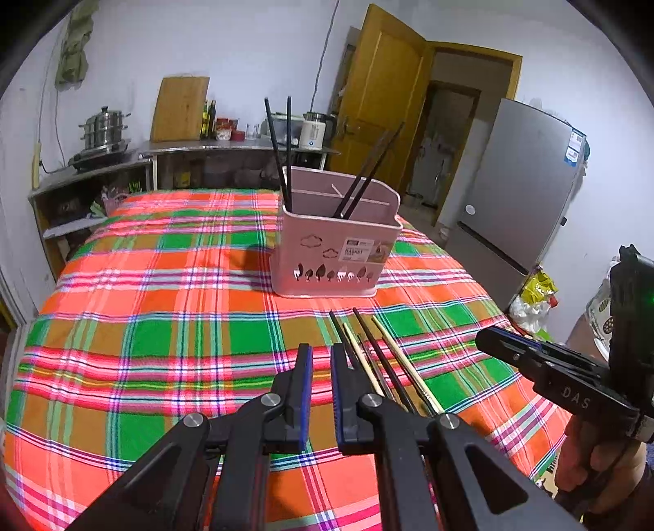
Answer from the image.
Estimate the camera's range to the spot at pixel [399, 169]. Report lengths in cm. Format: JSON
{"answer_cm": 201.8}
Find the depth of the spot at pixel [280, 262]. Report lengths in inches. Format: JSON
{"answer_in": 11.6}
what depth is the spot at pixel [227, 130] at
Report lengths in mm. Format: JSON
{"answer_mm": 1277}
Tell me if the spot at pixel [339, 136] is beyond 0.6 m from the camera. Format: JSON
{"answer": true}
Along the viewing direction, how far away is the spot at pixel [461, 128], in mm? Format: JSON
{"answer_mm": 2569}
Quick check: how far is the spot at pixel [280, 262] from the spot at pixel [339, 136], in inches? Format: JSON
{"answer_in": 61.1}
